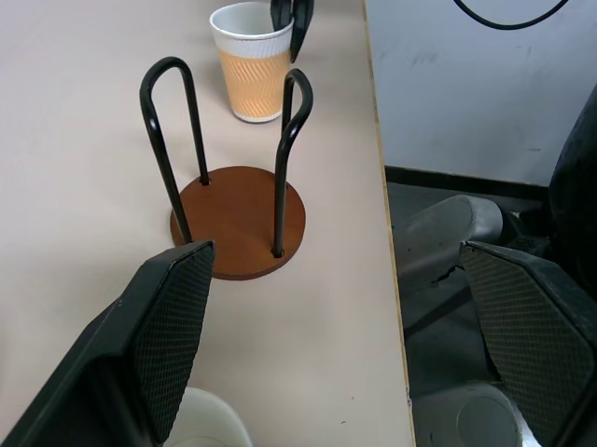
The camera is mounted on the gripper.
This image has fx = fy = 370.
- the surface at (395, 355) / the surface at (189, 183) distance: 207 mm.
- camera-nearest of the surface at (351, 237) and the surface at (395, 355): The surface at (395, 355).
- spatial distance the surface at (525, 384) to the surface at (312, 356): 181 mm.
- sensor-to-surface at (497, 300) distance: 85 mm.
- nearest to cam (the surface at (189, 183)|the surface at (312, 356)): The surface at (312, 356).
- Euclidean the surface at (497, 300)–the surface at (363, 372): 174 mm.
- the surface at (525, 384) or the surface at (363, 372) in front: The surface at (525, 384).
